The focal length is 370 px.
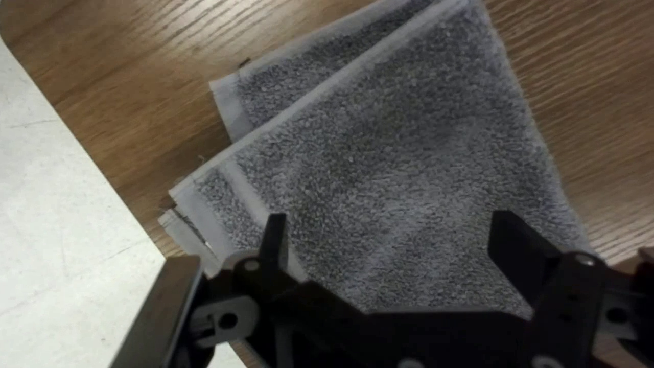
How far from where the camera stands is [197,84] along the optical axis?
189 millimetres

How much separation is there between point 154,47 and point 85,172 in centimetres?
92.2

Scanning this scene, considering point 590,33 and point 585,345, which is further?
point 590,33

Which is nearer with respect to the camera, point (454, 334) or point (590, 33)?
point (454, 334)

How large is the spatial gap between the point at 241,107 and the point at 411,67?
86 mm

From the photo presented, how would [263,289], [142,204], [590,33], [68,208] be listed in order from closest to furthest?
[263,289] < [590,33] < [142,204] < [68,208]

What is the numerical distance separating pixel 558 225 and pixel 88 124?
0.830ft

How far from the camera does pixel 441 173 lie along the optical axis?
0.188 meters

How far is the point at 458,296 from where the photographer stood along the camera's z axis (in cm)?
20.7

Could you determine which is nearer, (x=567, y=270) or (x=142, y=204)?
(x=567, y=270)

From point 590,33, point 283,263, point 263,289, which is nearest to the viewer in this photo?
point 263,289

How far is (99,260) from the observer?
1.018 m

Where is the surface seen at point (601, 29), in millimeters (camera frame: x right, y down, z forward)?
(120, -69, 166)

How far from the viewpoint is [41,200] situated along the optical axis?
973mm

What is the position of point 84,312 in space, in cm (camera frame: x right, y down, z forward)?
(-70.2, 36.4, 107.5)

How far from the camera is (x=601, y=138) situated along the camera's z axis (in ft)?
0.595

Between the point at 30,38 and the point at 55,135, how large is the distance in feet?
2.926

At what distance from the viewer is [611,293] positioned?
111 mm

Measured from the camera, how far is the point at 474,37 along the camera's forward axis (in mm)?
170

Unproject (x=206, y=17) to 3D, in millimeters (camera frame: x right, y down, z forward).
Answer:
(-59, -81, 180)

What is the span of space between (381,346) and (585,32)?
17.2 cm

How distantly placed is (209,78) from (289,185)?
0.067 m

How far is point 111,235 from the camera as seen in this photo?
0.990 m
